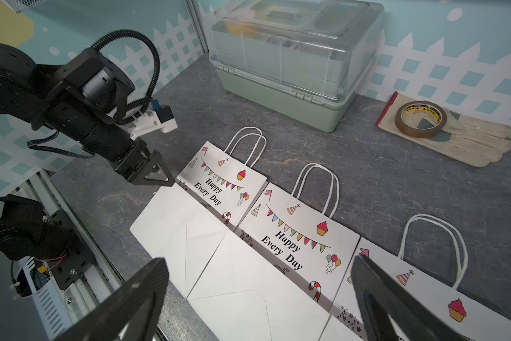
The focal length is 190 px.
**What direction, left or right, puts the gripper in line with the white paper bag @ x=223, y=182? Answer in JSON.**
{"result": "left"}

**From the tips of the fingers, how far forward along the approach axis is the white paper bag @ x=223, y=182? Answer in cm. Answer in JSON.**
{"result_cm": 34.6}

